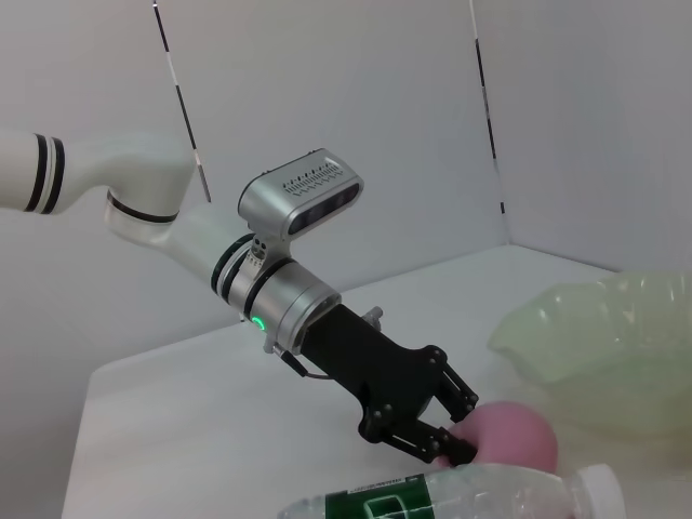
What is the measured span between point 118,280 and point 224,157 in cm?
21.2

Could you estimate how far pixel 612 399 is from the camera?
40.6 centimetres

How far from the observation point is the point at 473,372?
1.917 feet

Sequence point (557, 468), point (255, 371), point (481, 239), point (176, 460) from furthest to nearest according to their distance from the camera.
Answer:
point (481, 239) > point (255, 371) > point (176, 460) > point (557, 468)

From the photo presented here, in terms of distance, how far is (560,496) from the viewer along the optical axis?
330 mm

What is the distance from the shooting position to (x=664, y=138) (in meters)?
0.64

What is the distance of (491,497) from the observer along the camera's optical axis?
32.2 centimetres

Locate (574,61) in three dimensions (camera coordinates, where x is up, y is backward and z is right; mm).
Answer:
(223, -735, 246)

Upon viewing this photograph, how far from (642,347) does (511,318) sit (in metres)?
0.11

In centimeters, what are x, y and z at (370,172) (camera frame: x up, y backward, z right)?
(12.5, -92.2, 2.4)

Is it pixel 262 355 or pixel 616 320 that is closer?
pixel 616 320

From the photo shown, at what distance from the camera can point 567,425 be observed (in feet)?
1.54

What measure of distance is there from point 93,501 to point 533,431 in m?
0.35

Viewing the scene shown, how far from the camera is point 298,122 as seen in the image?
88.2cm

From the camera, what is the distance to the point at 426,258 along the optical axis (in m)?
0.97

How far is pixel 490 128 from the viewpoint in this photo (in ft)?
3.13

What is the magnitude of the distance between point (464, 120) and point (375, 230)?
203 mm

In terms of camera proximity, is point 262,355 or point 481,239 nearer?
point 262,355

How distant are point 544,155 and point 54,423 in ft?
2.39

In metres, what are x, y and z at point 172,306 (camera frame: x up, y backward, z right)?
(-0.061, -0.885, -0.244)

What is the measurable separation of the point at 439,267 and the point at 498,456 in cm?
56.4

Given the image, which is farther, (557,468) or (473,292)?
(473,292)

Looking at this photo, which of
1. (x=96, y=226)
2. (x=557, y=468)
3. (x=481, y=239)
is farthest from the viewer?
(x=481, y=239)
